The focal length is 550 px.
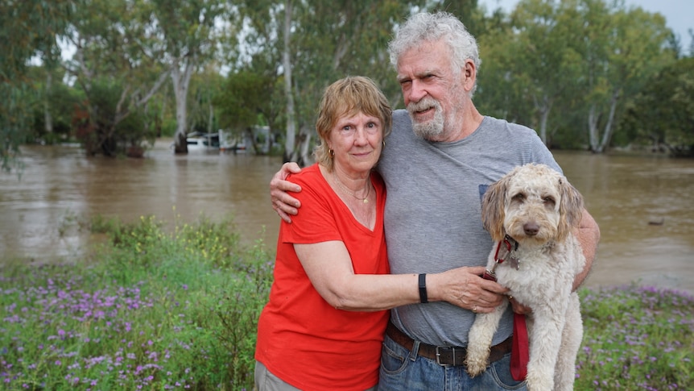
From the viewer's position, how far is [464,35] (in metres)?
2.71

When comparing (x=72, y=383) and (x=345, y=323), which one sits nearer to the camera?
(x=345, y=323)

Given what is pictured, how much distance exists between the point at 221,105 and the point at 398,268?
44.6 meters

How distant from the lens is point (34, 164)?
31.0 metres

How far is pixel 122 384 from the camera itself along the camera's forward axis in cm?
386

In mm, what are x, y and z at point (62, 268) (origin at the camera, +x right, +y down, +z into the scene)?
(-4090, 1041, 7891)

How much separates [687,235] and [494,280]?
1416cm

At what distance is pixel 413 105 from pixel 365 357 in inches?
50.0

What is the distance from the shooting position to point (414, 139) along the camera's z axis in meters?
2.84

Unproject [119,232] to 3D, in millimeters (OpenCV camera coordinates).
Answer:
(-4291, 699, 10359)

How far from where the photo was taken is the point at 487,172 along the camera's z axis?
2682 mm

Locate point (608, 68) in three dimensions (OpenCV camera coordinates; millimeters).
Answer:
(25573, -12373, 53750)

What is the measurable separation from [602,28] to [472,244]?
189ft

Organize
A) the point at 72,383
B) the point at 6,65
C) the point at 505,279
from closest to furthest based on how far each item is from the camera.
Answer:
the point at 505,279 < the point at 72,383 < the point at 6,65

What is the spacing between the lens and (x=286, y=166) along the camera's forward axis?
2840 millimetres

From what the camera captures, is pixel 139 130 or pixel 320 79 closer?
pixel 320 79

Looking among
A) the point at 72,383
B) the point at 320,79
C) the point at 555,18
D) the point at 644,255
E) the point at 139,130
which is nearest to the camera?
the point at 72,383

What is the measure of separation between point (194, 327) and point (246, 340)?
91 centimetres

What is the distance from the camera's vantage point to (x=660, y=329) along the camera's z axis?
639cm

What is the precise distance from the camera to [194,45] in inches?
1425

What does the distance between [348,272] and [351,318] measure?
313mm

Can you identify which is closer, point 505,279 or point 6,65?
point 505,279

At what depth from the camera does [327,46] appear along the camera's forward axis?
30.0m
